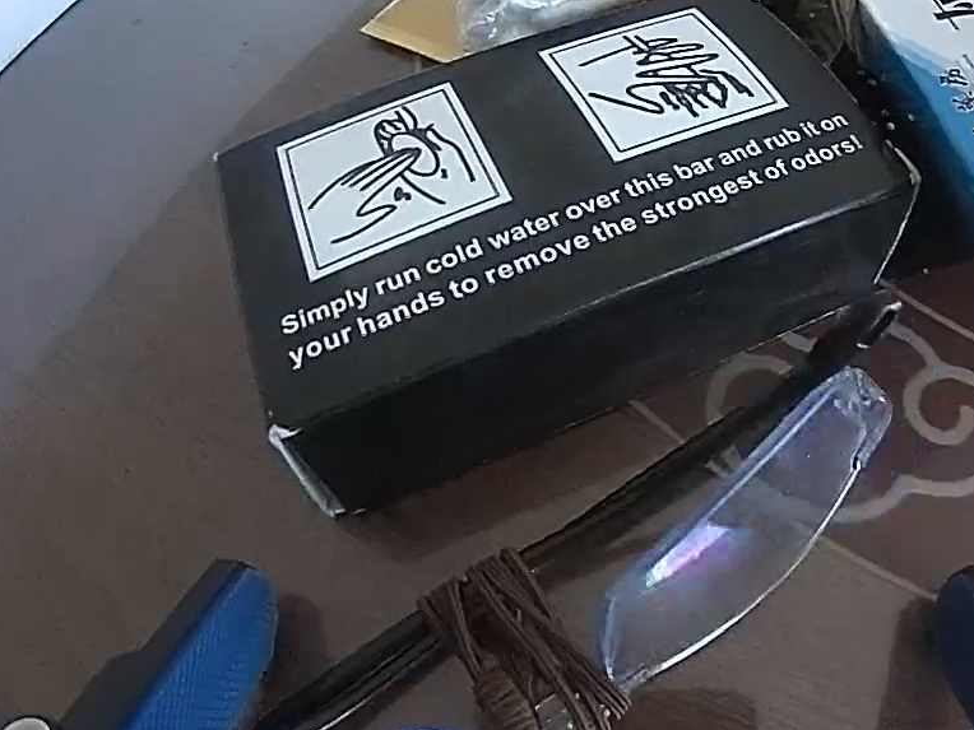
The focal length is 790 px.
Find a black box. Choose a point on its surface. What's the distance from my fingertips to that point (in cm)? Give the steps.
Where the fingertips would meet: at (604, 558), depth ≈ 12.9 cm
Black box: at (496, 247), depth ≈ 10.7 cm
Ahead = object depth − fingertip depth = 10.7 − 12.9 = -2.2 cm
Right of the fingertips ≈ -1.5 cm
Down from the fingertips ≈ -5.0 cm
Straight-line distance = √(ahead² + right² + down²) = √((-2.2)² + (-1.5)² + (-5.0)²) = 5.7 cm
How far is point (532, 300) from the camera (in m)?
0.10
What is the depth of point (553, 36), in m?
0.13
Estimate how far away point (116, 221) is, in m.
0.16
